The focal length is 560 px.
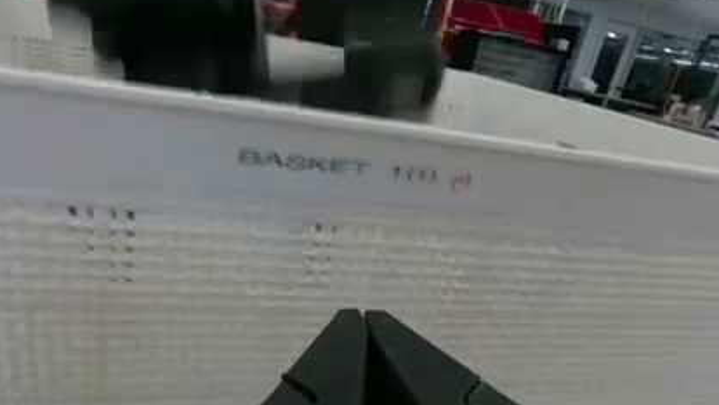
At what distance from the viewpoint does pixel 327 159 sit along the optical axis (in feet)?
0.38

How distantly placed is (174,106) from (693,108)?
5.63m

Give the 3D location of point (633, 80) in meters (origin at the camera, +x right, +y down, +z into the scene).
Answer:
(2.269, -1.007, 4.989)

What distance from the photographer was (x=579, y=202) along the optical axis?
5.55 inches

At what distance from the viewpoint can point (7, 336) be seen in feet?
0.36

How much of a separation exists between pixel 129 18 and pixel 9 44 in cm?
21.2

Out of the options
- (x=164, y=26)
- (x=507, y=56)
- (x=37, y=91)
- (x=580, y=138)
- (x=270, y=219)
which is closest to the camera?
(x=37, y=91)

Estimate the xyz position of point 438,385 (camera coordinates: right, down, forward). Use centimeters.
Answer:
(1.0, 2.3, 7.1)

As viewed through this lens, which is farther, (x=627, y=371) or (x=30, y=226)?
(x=627, y=371)

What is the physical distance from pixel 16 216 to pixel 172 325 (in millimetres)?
40

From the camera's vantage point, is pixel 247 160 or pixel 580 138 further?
pixel 580 138

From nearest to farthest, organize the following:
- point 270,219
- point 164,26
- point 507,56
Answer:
1. point 270,219
2. point 164,26
3. point 507,56

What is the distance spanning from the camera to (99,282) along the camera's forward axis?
110mm

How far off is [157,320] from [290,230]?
0.116 ft

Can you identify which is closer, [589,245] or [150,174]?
[150,174]

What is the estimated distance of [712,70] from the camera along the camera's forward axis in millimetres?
4919

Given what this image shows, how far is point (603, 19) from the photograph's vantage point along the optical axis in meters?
4.97

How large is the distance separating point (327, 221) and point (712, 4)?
5823mm

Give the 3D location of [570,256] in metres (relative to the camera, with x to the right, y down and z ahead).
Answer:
(0.053, 0.014, 0.149)

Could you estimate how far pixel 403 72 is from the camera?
19.6 cm

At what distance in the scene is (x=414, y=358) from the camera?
79mm

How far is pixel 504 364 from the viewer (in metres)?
0.16

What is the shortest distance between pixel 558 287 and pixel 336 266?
2.49 inches
